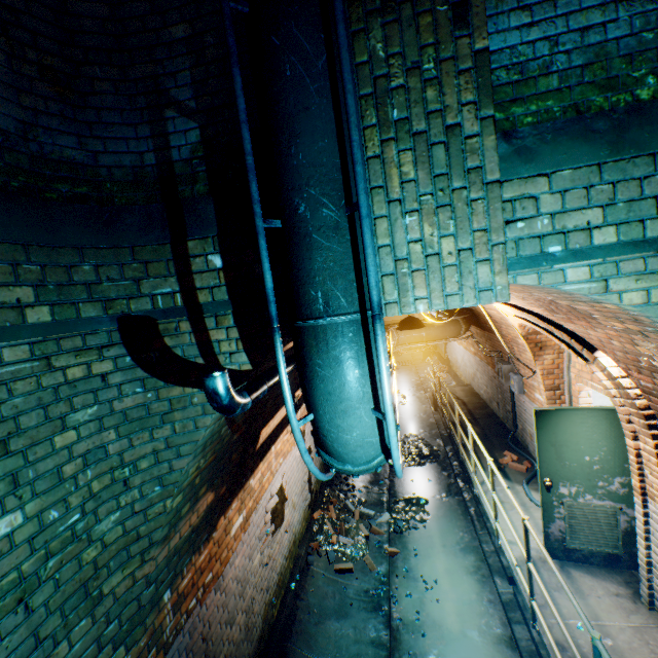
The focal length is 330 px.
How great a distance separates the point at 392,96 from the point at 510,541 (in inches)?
230

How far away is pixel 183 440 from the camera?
2.46m

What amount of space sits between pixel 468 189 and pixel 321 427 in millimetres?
1580

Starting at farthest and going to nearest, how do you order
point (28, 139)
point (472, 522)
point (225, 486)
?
point (472, 522), point (225, 486), point (28, 139)

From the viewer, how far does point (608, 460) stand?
4.06m

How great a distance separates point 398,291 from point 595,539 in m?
4.74

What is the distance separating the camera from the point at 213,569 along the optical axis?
321cm

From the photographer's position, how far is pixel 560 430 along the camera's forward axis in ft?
13.8

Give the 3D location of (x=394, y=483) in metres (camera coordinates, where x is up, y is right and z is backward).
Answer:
(-3.94, 1.66, -8.37)

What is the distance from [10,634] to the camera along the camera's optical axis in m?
1.62

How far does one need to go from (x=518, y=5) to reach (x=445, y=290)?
5.30 ft

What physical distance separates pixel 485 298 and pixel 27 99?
2.96 metres

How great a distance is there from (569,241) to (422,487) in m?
7.56

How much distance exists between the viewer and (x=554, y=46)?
1.83 m

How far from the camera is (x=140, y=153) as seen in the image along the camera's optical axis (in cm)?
228

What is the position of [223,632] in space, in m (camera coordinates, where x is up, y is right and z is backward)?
(-3.04, -1.05, -3.29)

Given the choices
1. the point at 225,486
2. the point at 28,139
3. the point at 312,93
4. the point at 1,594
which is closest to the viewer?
the point at 312,93

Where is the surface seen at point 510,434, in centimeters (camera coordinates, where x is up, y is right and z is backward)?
(-243, 419, -759)

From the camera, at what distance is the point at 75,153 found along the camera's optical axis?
6.94ft

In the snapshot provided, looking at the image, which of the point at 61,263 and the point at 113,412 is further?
the point at 113,412

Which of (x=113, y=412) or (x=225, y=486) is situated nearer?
(x=113, y=412)

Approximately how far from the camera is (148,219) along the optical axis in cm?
230

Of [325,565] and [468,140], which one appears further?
[325,565]
